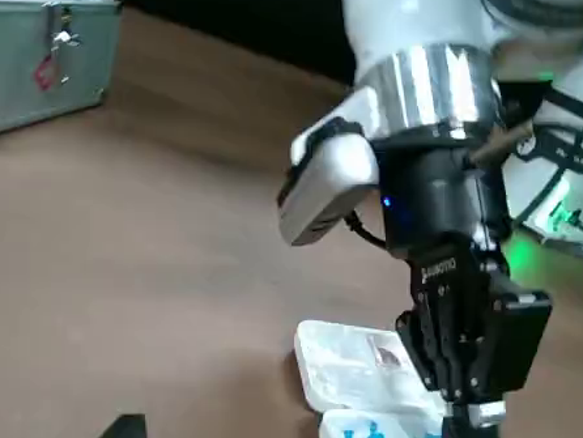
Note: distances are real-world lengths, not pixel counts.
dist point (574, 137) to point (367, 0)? 0.613 metres
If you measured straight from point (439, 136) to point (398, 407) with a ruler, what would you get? 0.174 metres
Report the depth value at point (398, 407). 0.309 metres
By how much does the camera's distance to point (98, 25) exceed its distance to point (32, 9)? 0.101 metres
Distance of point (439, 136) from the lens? 0.235 metres
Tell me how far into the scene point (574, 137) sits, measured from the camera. 0.739 metres
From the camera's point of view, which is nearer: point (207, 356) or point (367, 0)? point (367, 0)
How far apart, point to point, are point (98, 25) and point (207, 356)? 0.396 metres
